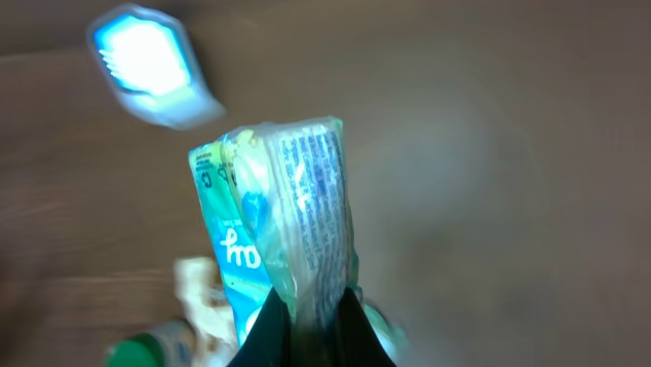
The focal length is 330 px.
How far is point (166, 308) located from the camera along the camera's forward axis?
1.494 ft

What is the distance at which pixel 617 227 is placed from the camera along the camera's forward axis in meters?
0.336

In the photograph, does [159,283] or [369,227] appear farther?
[159,283]

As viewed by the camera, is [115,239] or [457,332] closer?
[457,332]

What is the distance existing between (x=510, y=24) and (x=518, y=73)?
0.058 meters

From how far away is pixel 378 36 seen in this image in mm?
410

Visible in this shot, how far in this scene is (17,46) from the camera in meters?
0.559

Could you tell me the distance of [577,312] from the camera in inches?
13.35

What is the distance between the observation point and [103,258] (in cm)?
48.8

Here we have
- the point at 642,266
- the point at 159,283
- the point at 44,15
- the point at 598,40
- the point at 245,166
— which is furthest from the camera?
the point at 44,15

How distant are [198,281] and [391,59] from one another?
1.215 feet

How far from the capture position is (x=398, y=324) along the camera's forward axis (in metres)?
0.381

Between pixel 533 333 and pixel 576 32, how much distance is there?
12.78 inches

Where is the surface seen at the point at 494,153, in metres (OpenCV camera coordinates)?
(0.187, -0.033, 0.369)

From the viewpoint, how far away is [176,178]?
0.467 m

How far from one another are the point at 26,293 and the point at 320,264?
2.173 feet

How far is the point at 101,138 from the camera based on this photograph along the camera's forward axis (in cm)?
50.5

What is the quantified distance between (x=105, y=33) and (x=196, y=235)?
0.278 meters

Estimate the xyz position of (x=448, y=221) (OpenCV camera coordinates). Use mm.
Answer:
(138, 43, 376)

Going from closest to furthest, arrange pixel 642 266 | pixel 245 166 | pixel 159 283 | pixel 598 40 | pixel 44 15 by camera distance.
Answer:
pixel 245 166 → pixel 642 266 → pixel 598 40 → pixel 159 283 → pixel 44 15

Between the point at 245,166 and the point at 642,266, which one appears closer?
the point at 245,166

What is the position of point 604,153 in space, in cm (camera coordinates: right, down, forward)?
(28.9, -3.1, 34.3)

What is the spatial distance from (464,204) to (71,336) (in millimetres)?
587
